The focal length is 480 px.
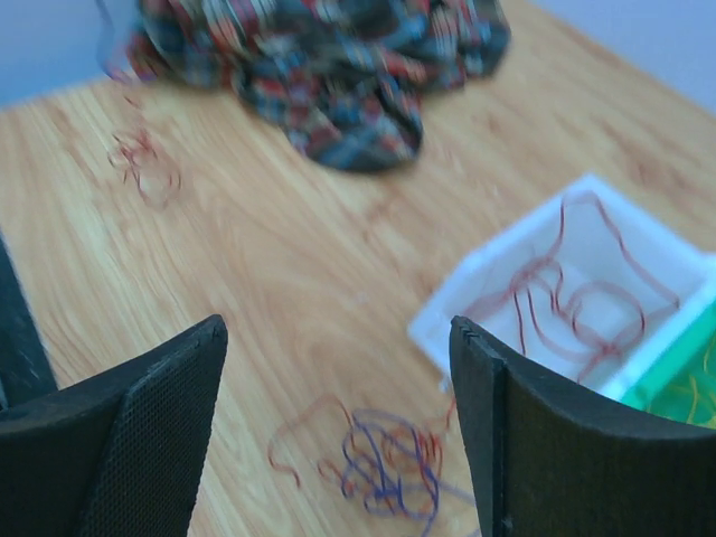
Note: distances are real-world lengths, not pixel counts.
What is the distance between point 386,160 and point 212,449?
0.282 meters

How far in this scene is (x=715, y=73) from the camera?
0.534 metres

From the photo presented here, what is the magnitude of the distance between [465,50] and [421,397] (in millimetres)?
396

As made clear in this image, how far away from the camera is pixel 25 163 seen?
0.447 metres

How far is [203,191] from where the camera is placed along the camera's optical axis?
44.0cm

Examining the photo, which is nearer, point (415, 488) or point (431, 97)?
point (415, 488)

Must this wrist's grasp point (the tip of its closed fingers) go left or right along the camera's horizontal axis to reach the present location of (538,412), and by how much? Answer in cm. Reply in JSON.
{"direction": "right", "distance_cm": 3.5}

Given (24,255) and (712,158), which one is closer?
(24,255)

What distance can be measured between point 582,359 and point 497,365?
29.6 cm

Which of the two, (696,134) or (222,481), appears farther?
(696,134)

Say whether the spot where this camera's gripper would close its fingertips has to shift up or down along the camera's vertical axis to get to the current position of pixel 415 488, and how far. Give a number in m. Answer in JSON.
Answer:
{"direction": "down", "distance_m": 0.122}

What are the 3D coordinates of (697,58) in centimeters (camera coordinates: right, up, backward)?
(38.7, 23.9, -54.1)

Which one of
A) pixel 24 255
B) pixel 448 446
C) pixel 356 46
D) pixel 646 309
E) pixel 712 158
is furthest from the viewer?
pixel 712 158

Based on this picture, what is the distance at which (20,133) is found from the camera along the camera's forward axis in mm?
469

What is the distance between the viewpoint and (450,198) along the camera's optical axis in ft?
1.483

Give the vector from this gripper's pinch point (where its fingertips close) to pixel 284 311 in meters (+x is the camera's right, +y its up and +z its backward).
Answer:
(-0.051, -0.015, -0.225)

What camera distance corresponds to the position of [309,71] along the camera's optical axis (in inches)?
18.24

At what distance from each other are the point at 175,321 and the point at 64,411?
303 mm

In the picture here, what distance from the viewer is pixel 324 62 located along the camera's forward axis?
45.7cm

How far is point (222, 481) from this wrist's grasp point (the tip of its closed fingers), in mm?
209

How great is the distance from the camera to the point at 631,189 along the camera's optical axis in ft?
1.548

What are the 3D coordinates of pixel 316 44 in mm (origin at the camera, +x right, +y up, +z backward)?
(-40, 217, -462)

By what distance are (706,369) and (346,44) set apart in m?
0.404

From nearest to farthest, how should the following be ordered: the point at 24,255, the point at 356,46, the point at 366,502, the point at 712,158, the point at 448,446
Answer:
1. the point at 366,502
2. the point at 448,446
3. the point at 24,255
4. the point at 356,46
5. the point at 712,158

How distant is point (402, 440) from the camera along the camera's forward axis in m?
0.323

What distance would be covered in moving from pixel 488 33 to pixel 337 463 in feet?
1.643

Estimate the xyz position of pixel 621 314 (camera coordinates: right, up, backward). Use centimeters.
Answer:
(20.9, -3.7, -38.0)
